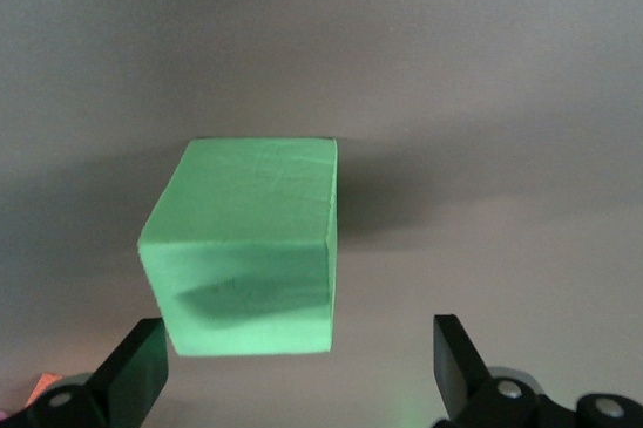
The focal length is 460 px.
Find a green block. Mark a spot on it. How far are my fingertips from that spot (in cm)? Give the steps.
Where the fingertips would meet: pixel (301, 321), depth ≈ 16.4 cm
Green block: pixel (238, 239), depth ≈ 13.5 cm
Forward = object depth - fingertip depth = 13.5 - 16.4 = -2.9 cm
Right of the fingertips ≈ -1.7 cm
Down from the fingertips ≈ -3.5 cm
Distance = √(forward² + right² + down²) = √((-2.9)² + (-1.7)² + (-3.5)²) = 4.9 cm
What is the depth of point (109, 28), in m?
0.160
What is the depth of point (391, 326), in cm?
25.8
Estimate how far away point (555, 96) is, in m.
0.172
